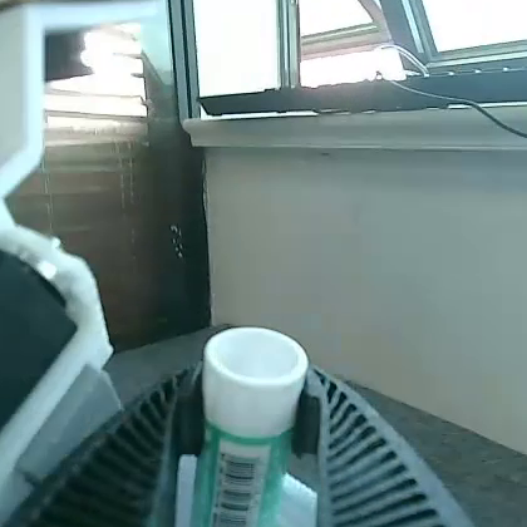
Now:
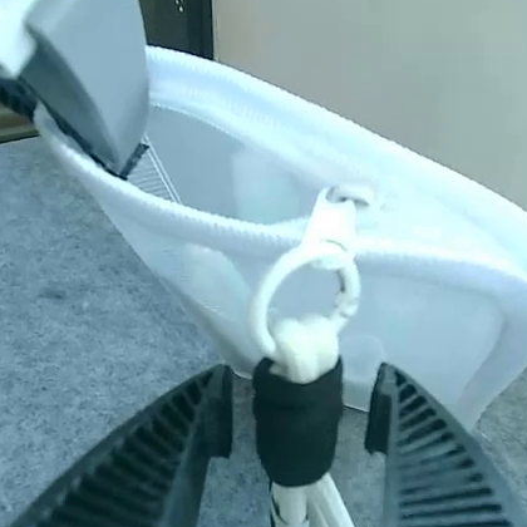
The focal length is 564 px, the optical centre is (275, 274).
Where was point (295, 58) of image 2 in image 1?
[287, 295]
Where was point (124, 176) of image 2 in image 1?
hidden
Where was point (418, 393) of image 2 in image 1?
on the gripper
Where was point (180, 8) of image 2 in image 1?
[179, 253]
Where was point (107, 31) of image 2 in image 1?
hidden
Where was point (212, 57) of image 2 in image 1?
[212, 293]
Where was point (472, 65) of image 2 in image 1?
[449, 304]
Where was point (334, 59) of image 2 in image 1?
[323, 296]
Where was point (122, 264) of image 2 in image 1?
out of view
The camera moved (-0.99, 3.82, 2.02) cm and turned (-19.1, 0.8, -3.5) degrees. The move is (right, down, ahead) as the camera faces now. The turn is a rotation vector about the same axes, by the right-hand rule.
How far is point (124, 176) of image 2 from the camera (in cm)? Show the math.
Match in image 1: hidden, so can't triangulate
Depth: about 15.2 cm
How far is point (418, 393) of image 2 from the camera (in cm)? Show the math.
Match in image 1: it moves with the camera, so can't triangulate
Depth: about 11.6 cm
